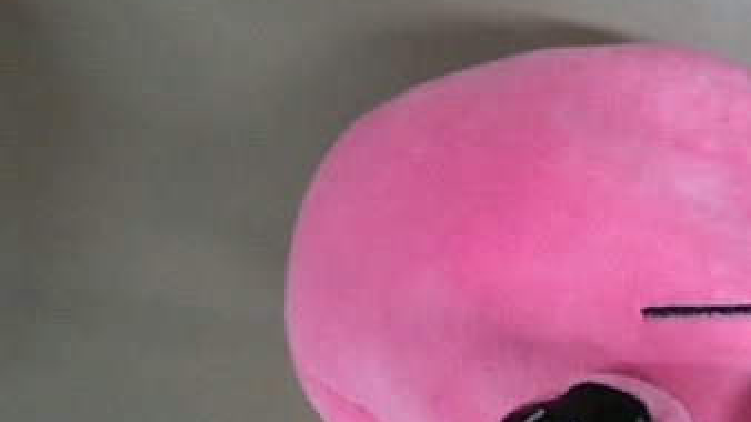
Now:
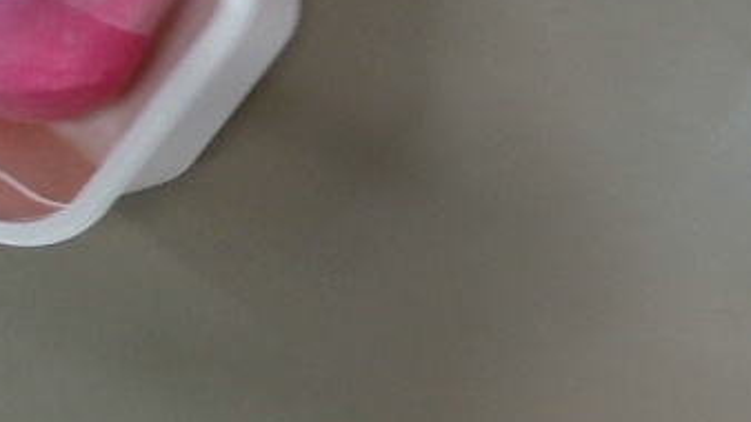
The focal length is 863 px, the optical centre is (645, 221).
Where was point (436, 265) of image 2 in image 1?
[178, 356]
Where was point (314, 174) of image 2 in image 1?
out of view
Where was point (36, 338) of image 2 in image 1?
out of view
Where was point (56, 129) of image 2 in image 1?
out of view
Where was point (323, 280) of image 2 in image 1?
out of view
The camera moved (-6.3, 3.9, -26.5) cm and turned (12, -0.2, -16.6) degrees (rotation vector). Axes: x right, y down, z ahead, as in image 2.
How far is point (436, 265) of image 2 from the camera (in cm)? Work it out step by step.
Same point in image 1: (178, 356)
Lens distortion: small
Corrected for the turn = (178, 356) rotated by (-12, 0.2, 16.6) degrees = (117, 399)
Disparity in x = 117 − 436 = -319 px
Pixels from centre = 117 − 645 = -528 px
Depth = (focal length × move right − pixels from centre × move ahead) / disparity = (863 × (-6.3) − (-528) × (-26.5)) / (-319) = (-5436.9 − 13992) / (-319) = -19428.9 / (-319) = 60.9 cm
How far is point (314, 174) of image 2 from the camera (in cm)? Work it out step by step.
Same point in image 1: out of view, so can't triangulate
Depth by eye ≈ 60.2 cm
